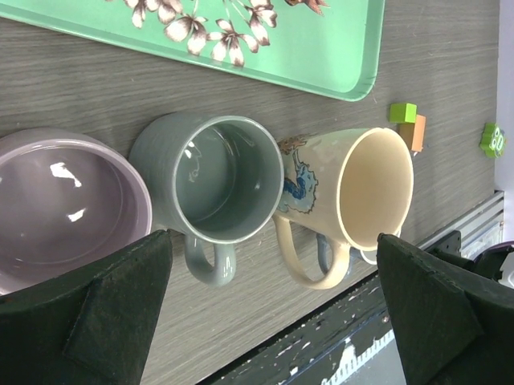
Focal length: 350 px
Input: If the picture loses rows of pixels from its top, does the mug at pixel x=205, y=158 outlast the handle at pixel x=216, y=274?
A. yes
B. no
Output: B
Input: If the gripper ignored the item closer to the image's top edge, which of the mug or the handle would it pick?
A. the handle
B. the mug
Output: A
